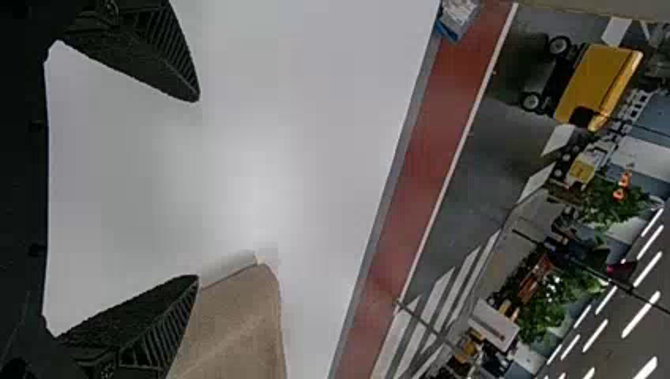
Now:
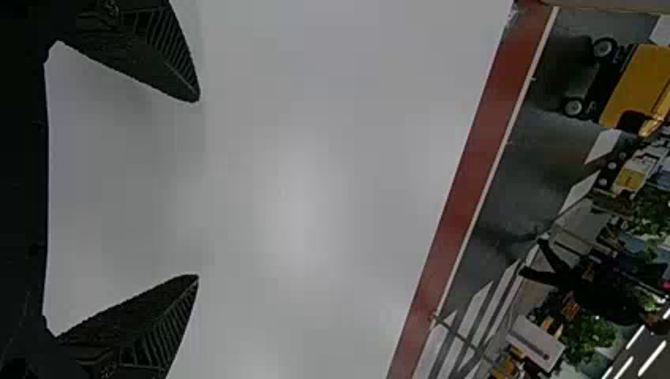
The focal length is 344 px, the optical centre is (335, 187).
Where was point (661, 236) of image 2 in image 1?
[606, 223]
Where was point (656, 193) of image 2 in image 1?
[604, 184]
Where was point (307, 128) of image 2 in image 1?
[214, 112]
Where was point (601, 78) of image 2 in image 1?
[556, 74]
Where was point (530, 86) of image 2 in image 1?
[490, 80]
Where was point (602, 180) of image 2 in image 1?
[557, 171]
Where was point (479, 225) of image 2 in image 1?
[442, 212]
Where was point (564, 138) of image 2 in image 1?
[523, 131]
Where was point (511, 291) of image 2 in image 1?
[471, 277]
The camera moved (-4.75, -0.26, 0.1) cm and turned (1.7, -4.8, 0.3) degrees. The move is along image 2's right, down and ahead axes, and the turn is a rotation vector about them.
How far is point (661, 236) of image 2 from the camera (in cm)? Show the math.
Match in image 1: (606, 223)
Lens distortion: small
Corrected for the turn = (606, 223) rotated by (-1.7, 4.8, -0.3) degrees = (658, 235)
Parallax in x = 658 − 661 = -3 px, too small to triangulate
Depth by eye ≈ 665.1 cm
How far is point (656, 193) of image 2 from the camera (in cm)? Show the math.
Match in image 1: (604, 184)
Lens distortion: small
Corrected for the turn = (604, 184) rotated by (-1.7, 4.8, -0.3) degrees = (654, 193)
Parallax in x = 654 − 656 = -2 px, too small to triangulate
Depth by eye ≈ 698.5 cm
